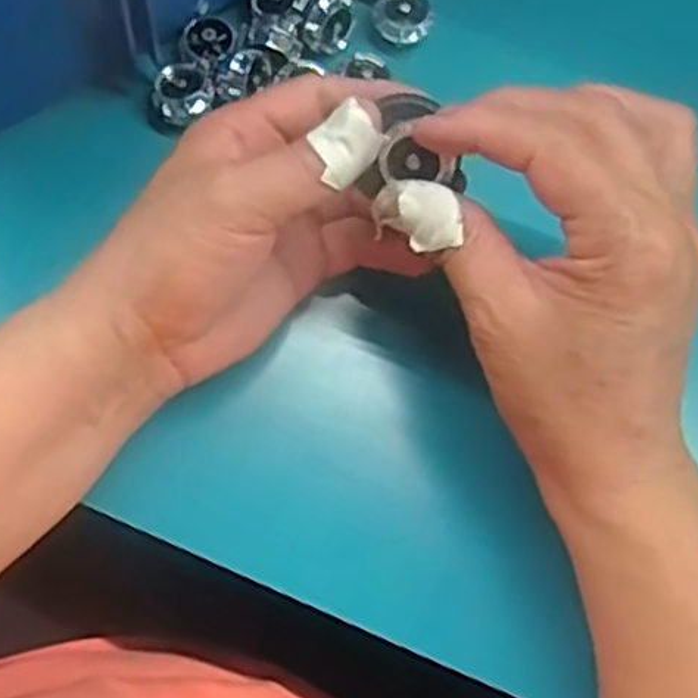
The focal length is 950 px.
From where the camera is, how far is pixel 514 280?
292 millimetres

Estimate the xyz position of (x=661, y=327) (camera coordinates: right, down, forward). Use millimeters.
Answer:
(89, -6, 278)

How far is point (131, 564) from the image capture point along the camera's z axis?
572 mm

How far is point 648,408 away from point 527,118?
9.2cm

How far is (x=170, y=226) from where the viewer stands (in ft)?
0.96

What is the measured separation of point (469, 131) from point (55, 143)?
183 millimetres

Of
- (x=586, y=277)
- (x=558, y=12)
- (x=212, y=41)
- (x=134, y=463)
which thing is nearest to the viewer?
(x=586, y=277)

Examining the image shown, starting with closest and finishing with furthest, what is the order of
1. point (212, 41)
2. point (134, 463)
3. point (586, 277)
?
point (586, 277) < point (134, 463) < point (212, 41)

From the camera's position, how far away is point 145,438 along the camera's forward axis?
0.34 meters

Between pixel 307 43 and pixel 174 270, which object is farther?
pixel 307 43

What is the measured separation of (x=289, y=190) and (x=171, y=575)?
1.099 ft

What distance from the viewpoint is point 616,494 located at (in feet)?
0.94

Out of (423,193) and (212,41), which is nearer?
(423,193)

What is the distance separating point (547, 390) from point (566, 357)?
1.3 centimetres

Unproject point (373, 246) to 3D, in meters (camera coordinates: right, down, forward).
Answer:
(0.009, -0.037, 0.347)

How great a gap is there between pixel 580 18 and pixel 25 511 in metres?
0.33

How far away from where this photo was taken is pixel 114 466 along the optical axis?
0.33m

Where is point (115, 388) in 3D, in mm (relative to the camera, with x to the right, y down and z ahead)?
(-76, 13, 308)

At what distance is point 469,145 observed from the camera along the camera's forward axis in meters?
0.28

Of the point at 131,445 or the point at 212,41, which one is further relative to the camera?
the point at 212,41

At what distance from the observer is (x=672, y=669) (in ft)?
0.93

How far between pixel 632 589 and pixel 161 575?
0.35 meters

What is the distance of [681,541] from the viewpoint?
11.47 inches
